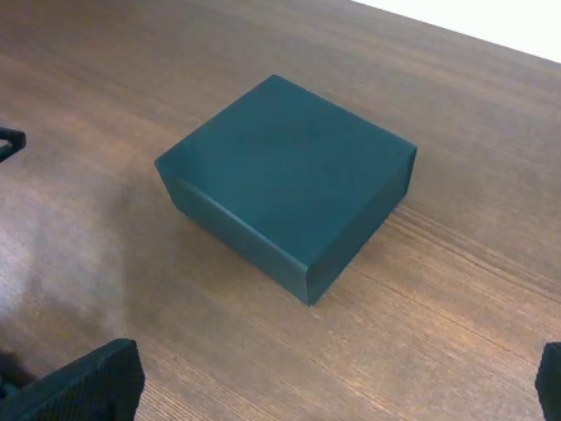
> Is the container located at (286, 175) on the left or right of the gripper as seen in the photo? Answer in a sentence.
To bring the tool in line with the container located at (286, 175), nudge it left.
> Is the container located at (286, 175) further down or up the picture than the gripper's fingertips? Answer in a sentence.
In the picture, the container located at (286, 175) appears further up.
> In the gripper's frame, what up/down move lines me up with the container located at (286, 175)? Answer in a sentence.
The up/down move of the end effector in its own frame that lines it up with the container located at (286, 175) is 6.6 centimeters down.
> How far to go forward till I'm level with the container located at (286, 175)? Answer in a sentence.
The along-axis distance from the fingertips to the container located at (286, 175) works out to 31.5 centimeters.
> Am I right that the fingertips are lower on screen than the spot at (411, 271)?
Yes.
